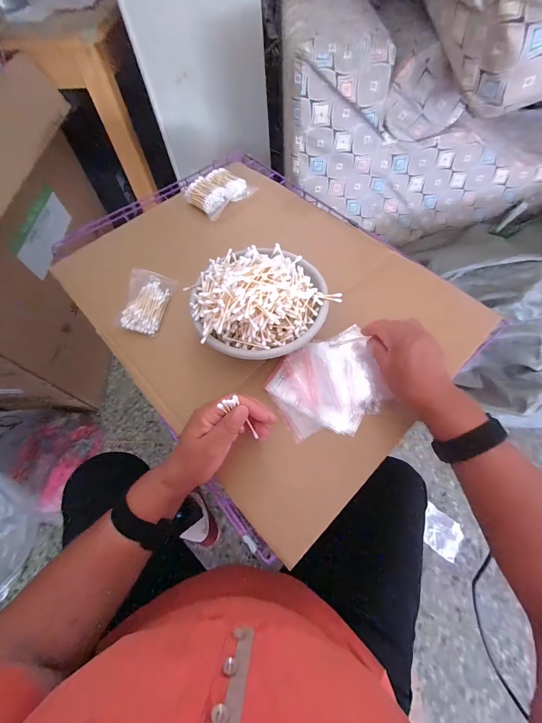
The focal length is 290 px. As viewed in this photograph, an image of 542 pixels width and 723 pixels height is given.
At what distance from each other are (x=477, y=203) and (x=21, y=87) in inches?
48.73

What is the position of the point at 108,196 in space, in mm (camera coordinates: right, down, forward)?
(-629, -638, 1130)

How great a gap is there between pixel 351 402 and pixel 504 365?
2.062 ft

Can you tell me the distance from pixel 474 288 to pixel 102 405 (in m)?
1.14

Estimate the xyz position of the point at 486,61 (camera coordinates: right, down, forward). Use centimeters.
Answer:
(33.7, -47.0, 45.8)

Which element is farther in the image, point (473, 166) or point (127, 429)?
point (127, 429)

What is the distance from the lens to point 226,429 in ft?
1.07

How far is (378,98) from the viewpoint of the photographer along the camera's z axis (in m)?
0.58

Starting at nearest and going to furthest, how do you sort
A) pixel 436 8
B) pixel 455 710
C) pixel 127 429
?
pixel 436 8 < pixel 455 710 < pixel 127 429

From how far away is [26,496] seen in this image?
0.79m

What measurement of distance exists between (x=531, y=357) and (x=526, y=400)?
114 millimetres

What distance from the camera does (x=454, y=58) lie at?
1.648 feet

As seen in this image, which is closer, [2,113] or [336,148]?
[336,148]

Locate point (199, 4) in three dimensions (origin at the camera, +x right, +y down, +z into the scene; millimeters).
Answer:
(-177, -889, 727)

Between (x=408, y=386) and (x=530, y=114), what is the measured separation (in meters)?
1.03

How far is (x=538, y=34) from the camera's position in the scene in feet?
1.35

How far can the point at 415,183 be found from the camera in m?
0.73

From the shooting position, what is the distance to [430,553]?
80.5cm

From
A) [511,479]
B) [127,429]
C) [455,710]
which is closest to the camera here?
[511,479]

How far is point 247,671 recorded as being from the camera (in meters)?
0.22

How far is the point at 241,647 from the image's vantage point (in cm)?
23.8

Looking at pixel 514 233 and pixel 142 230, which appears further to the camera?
pixel 514 233

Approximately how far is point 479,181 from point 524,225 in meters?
0.18
